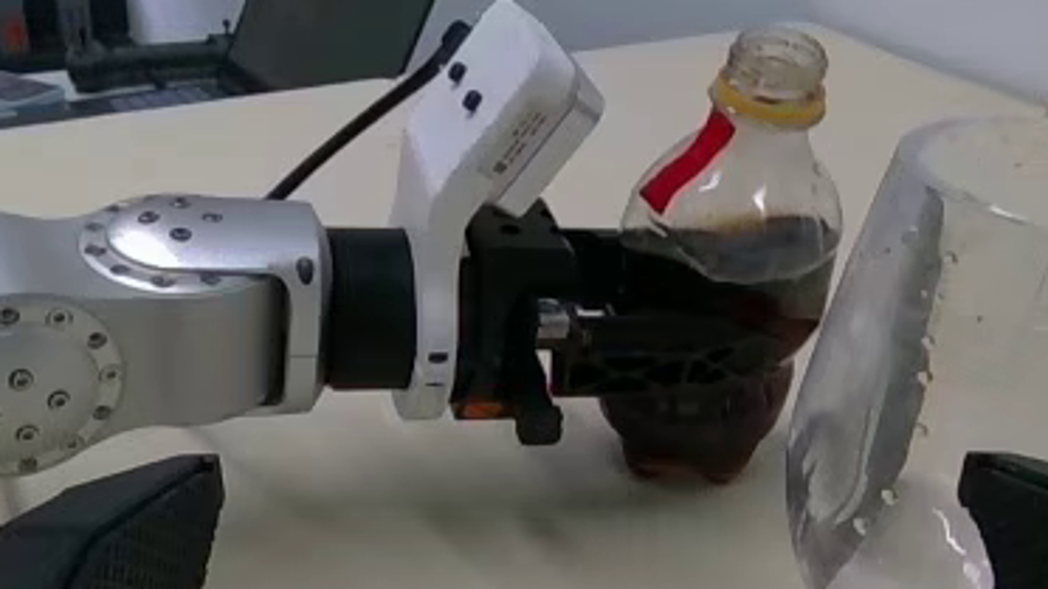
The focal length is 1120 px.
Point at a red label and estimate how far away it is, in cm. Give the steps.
Location: (714, 136)
Endpoints: (650, 205), (728, 120)
Apparent span = sqrt((728 - 650)**2 + (205 - 120)**2) = 115 px
Physical span ~ 3.3 cm
Distance from the camera = focal length * physical span / apparent span = 1120 * 3.3 / 115 = 32.1 cm
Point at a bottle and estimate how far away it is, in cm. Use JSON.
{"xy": [739, 207], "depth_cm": 32.0}
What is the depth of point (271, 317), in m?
0.308
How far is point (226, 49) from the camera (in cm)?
107.3
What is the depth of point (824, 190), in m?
0.331
